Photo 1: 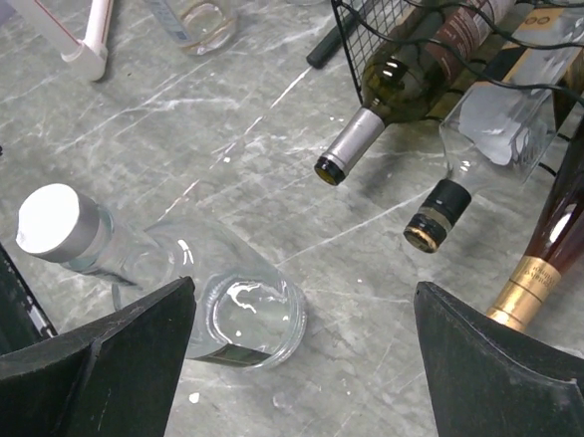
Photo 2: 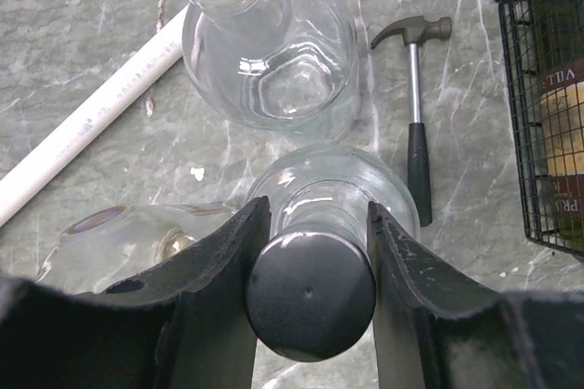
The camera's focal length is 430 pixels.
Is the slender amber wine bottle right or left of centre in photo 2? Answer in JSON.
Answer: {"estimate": "right"}
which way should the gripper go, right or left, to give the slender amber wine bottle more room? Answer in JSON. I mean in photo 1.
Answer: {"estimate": "left"}
